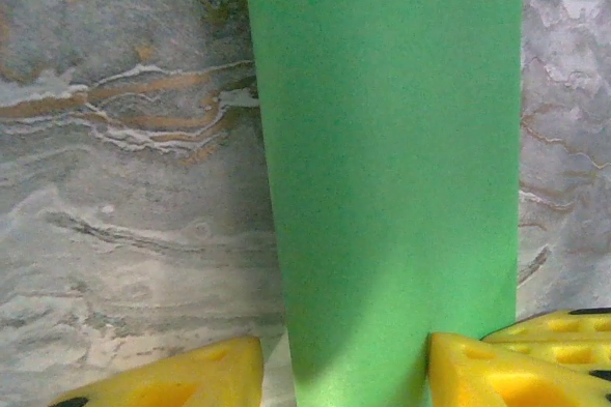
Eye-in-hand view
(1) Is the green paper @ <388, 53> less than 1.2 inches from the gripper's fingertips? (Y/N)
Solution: N
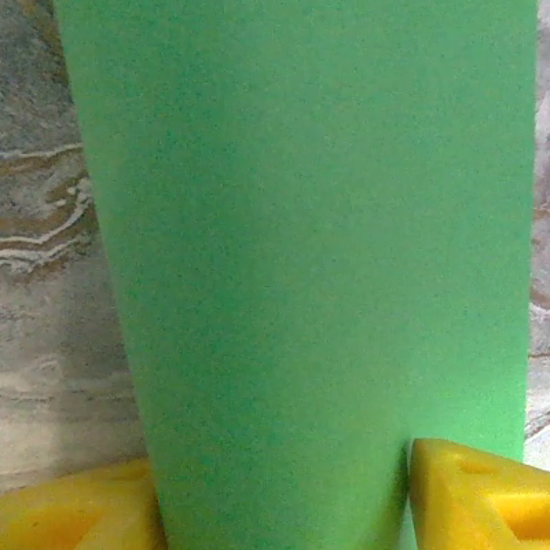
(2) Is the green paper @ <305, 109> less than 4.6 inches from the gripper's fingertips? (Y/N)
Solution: Y
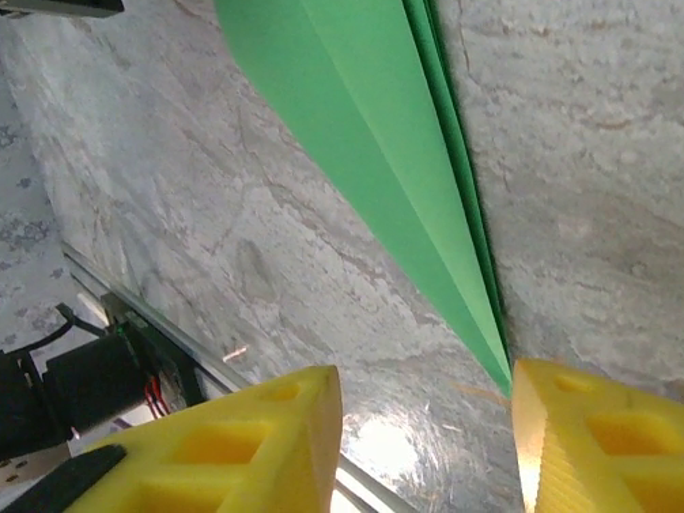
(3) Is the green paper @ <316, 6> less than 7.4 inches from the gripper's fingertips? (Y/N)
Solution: Y
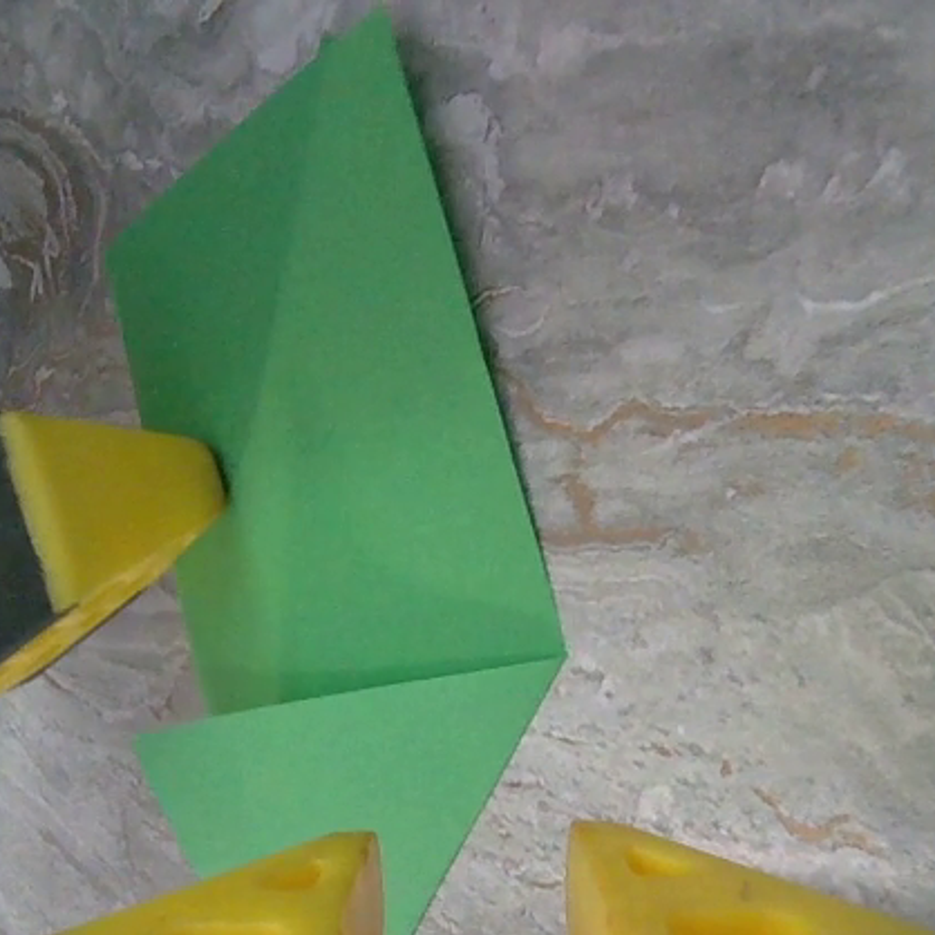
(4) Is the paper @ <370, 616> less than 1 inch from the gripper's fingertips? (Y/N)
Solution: N
